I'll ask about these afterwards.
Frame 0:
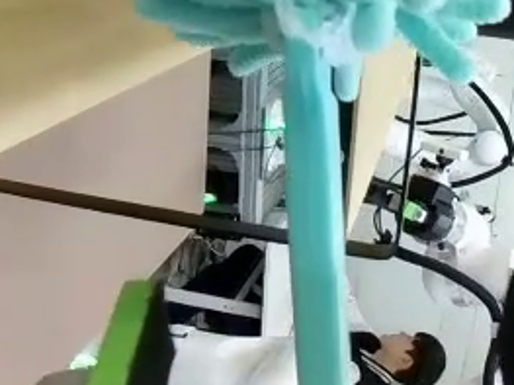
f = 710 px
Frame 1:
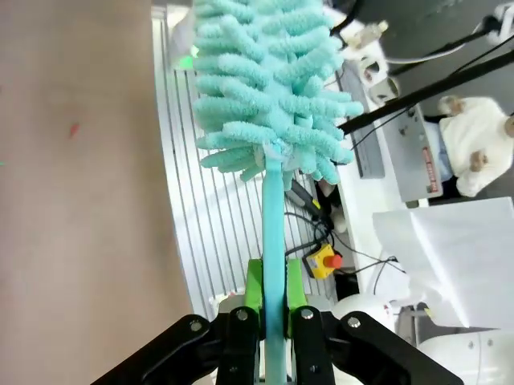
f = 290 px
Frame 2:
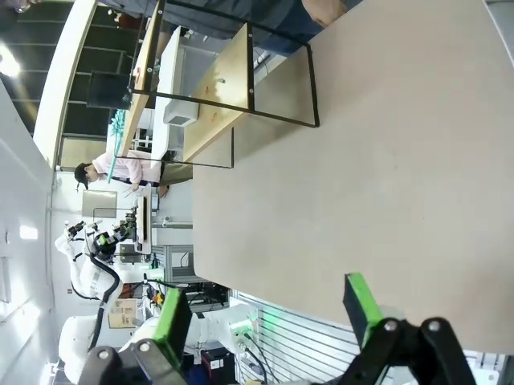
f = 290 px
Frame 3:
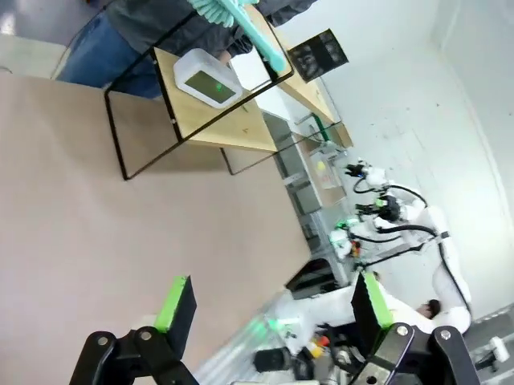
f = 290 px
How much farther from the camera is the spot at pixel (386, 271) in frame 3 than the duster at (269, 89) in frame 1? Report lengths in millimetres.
3288

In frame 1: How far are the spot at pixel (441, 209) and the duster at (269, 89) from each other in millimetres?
581

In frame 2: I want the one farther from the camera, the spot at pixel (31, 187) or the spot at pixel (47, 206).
spot at pixel (47, 206)

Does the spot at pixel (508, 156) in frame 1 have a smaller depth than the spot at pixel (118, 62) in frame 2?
Yes.

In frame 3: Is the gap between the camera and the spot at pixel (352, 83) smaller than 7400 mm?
Yes.

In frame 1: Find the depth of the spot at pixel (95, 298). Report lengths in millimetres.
393

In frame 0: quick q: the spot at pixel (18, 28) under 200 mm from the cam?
No.

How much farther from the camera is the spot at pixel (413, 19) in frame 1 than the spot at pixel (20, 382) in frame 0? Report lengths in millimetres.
1279

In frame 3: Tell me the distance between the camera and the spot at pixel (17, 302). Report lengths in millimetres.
267

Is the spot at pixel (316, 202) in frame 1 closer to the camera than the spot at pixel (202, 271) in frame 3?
No.

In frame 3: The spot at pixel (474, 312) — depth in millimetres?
2862

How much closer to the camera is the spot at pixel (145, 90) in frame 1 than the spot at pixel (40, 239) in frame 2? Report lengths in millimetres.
3481

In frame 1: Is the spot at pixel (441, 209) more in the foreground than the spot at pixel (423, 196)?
Yes.

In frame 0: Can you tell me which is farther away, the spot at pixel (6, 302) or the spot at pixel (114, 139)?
spot at pixel (114, 139)

